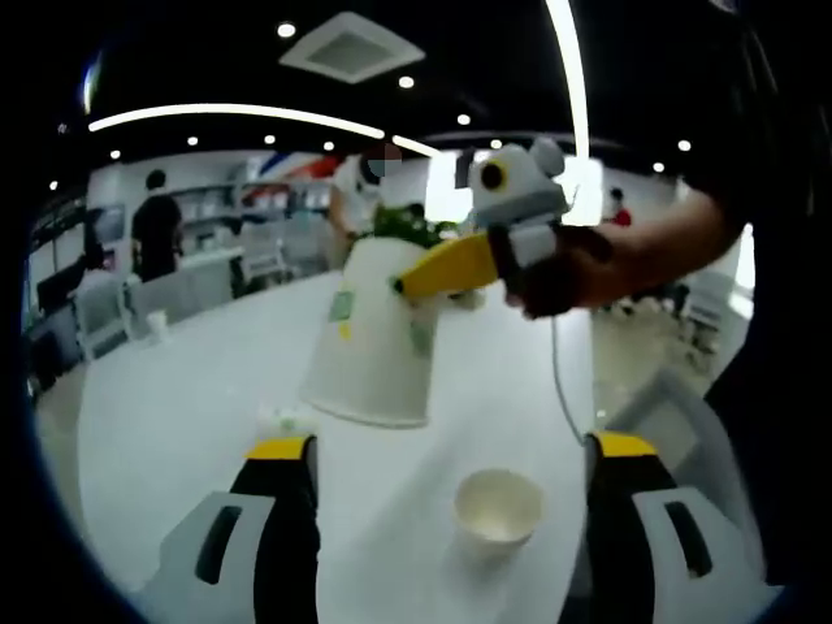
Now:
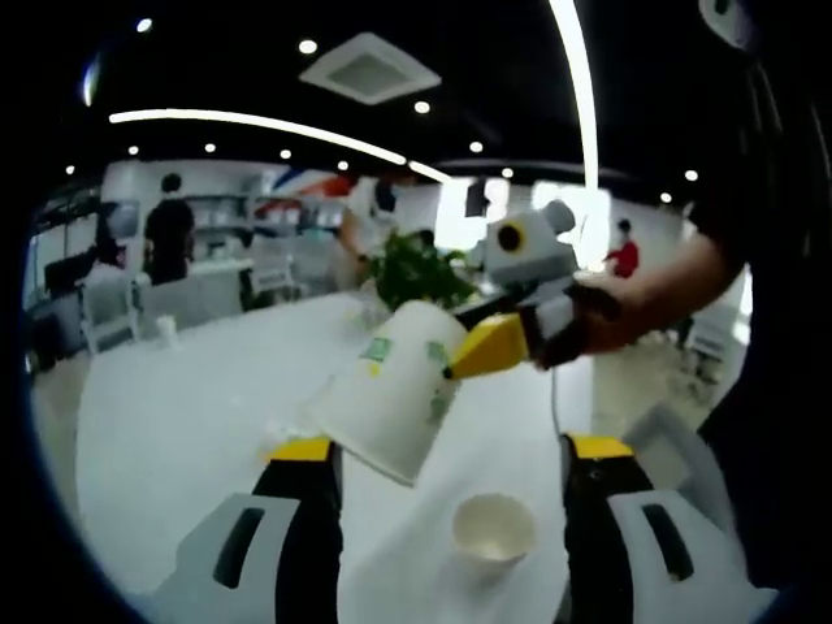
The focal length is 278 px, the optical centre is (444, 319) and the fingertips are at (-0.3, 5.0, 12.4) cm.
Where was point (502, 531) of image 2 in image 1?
[508, 506]
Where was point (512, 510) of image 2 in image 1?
[519, 486]
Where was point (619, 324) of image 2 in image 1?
[611, 268]
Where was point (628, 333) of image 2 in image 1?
[622, 283]
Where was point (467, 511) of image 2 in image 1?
[471, 487]
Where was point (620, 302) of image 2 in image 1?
[612, 244]
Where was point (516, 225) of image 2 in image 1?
[499, 163]
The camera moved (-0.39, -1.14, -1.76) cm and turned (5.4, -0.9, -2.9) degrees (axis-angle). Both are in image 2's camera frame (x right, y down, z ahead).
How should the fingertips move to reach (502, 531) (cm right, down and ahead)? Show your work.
Match in image 1: (508, 506)
Lens distortion: too large to triangulate
Estimated depth ≈ 18.2 cm
Right of the camera ≈ 5.0 cm
Down from the camera ≈ 18.1 cm
Offset = (right, down, depth) - fingertips = (5.0, 18.1, 18.2) - (-0.3, 5.0, 12.4) = (5.3, 13.1, 5.8) cm
Between the fingers? no
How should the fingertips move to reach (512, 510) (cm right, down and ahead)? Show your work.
Match in image 1: (519, 486)
Lens distortion: too large to triangulate
Estimated depth ≈ 20.0 cm
Right of the camera ≈ 6.1 cm
Down from the camera ≈ 17.1 cm
Offset = (right, down, depth) - fingertips = (6.1, 17.1, 20.0) - (-0.3, 5.0, 12.4) = (6.4, 12.1, 7.6) cm
Between the fingers? no
